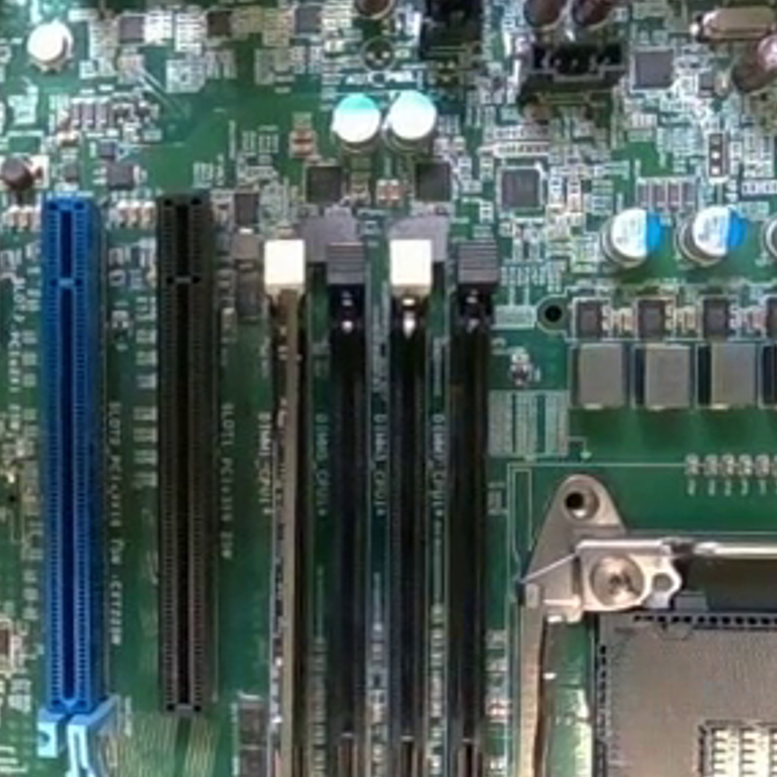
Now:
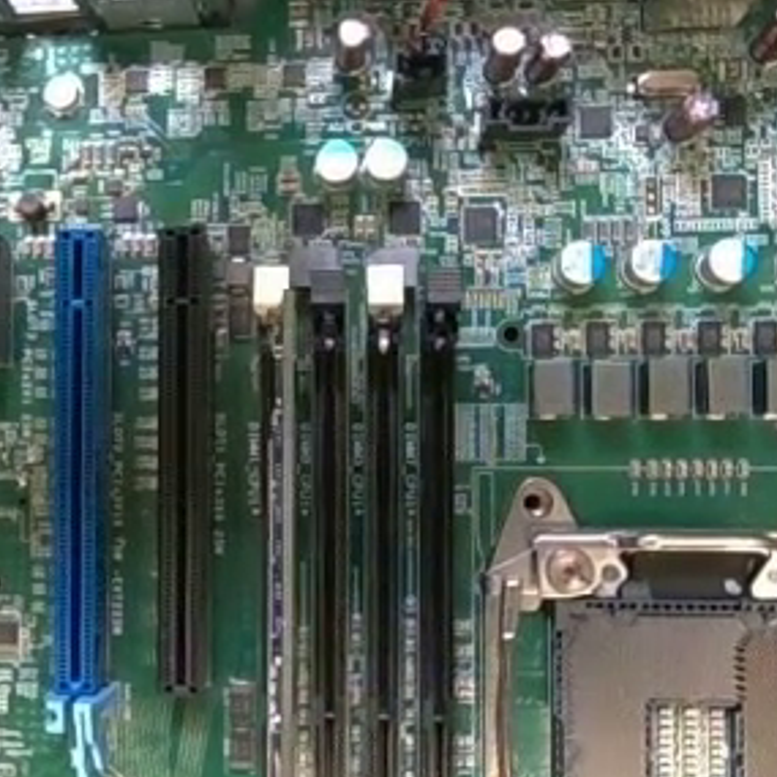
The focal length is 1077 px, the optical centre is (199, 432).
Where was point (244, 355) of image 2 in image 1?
[253, 338]
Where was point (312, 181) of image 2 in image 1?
[329, 141]
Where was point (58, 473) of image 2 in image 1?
[48, 468]
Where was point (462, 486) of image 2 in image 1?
[496, 484]
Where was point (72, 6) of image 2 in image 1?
out of view
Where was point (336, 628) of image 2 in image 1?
[355, 640]
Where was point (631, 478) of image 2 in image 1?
[687, 476]
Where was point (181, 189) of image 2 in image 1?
[182, 151]
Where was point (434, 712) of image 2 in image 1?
[464, 733]
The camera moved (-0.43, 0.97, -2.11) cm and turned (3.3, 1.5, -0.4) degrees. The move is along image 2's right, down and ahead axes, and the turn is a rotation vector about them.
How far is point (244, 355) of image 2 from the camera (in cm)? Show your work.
Same point in image 1: (253, 338)
Lens distortion: small
Without the rotation = (253, 338) rotated by (-3.3, -1.5, 0.4) degrees = (225, 401)
Parallax in y = 401 - 355 = 46 px
Pixels from centre = 401 - 432 = -31 px
Depth = (focal length × move down - pixels from centre × move ahead) / parallax = (1077 × 0.97 - (-31) × (-2.11)) / 46 = (1044.69 - 65.41) / 46 = 979.28 / 46 = 21.3 cm
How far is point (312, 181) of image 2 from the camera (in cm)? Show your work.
Same point in image 1: (329, 141)
Lens distortion: small
Without the rotation = (329, 141) rotated by (-3.3, -1.5, 0.4) degrees = (301, 208)
Parallax in y = 208 - 181 = 27 px
Pixels from centre = 208 - 432 = -224 px
Depth = (focal length × move down - pixels from centre × move ahead) / parallax = (1077 × 0.97 - (-224) × (-2.11)) / 27 = (1044.69 - 472.64) / 27 = 572.05 / 27 = 21.2 cm
